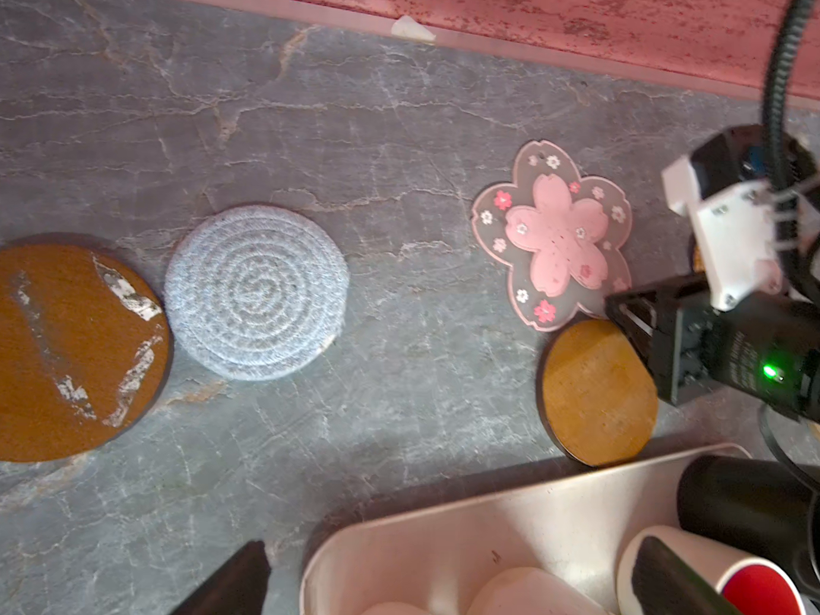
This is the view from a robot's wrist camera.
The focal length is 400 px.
which way do i move the gripper sideways to get away from the black cup?
A) right B) left

B) left

Pretend the robot grabs the black cup and brings it to the brown disc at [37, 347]. Does the gripper carry it left or right in the frame?
A) right B) left

B) left

Taking the black cup as the fixed target, in which direction, right or left, must the pink flower coaster at [552, 221] travel within the frame?
A) right B) left

A) right

Judging by the picture, is the gripper right of the grey woven round or left of it?
A) right B) left

A) right

hey, quick one: if someone slid the pink flower coaster at [552, 221] over to the brown disc, would it be getting closer to the camera or farther from it?
A) farther B) closer

B) closer

Toward the pink flower coaster at [552, 221] in the image: is the brown disc moved up or down?
A) down B) up

B) up

